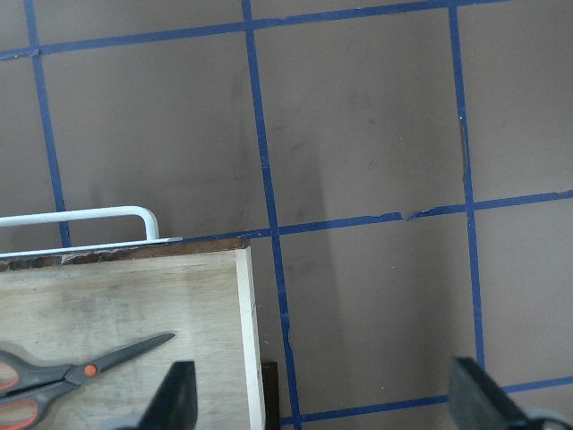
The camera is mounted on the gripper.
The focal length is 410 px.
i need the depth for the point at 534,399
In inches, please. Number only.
20.9
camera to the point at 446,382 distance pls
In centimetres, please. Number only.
52.4
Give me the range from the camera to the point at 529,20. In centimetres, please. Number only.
49.0
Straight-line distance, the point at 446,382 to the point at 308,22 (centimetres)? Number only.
47.2
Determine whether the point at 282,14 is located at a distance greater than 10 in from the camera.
Yep.
